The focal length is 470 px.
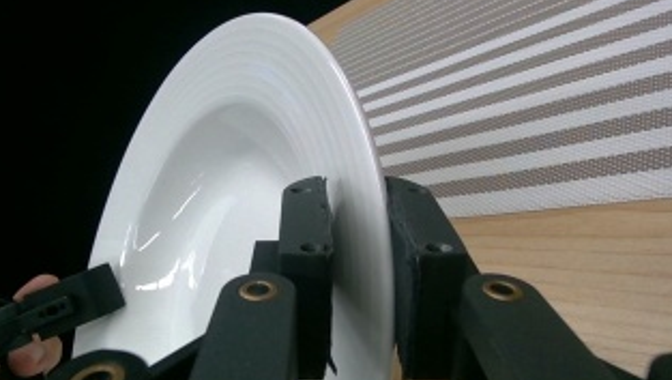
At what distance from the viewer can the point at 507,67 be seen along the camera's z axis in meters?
0.302

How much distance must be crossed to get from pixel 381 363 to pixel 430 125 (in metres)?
0.254

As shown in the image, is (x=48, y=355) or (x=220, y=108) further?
(x=48, y=355)

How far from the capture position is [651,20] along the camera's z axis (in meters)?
0.246

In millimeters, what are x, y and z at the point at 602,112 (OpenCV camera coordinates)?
(129, -38, 231)

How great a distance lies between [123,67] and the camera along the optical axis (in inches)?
46.30

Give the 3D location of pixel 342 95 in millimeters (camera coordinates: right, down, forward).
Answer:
(1, -21, 104)

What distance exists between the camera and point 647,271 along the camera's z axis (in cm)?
17.5

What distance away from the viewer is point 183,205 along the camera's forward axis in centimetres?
21.7

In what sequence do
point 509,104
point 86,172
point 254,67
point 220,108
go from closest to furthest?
point 254,67
point 220,108
point 509,104
point 86,172

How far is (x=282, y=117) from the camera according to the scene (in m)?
0.155

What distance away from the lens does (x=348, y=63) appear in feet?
1.575

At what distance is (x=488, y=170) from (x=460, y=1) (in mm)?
208

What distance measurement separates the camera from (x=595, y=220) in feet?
0.658

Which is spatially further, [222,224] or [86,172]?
[86,172]

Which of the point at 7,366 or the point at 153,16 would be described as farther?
the point at 153,16

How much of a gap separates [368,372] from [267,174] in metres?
0.112

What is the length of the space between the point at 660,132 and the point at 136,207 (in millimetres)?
240

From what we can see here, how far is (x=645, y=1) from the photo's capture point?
25.7 centimetres

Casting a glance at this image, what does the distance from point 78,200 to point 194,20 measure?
57.3 cm

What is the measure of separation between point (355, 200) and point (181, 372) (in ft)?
0.153

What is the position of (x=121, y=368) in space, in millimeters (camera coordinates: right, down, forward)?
(-27, 22, 56)

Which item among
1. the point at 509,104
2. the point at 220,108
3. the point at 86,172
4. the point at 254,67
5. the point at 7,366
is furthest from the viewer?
the point at 86,172
